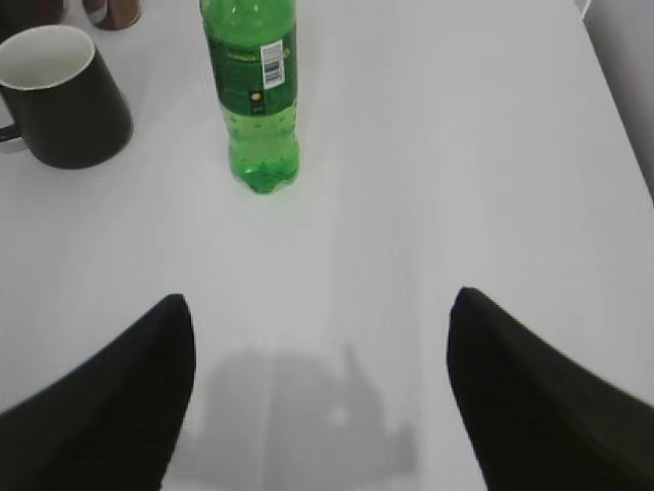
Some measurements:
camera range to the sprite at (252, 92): 333 millimetres
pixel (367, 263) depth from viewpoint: 372 millimetres
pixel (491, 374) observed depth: 99 millimetres
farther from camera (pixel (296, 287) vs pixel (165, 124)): Pixel (165, 124)
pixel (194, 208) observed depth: 397 millimetres
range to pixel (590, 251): 376 millimetres
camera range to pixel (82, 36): 377 millimetres
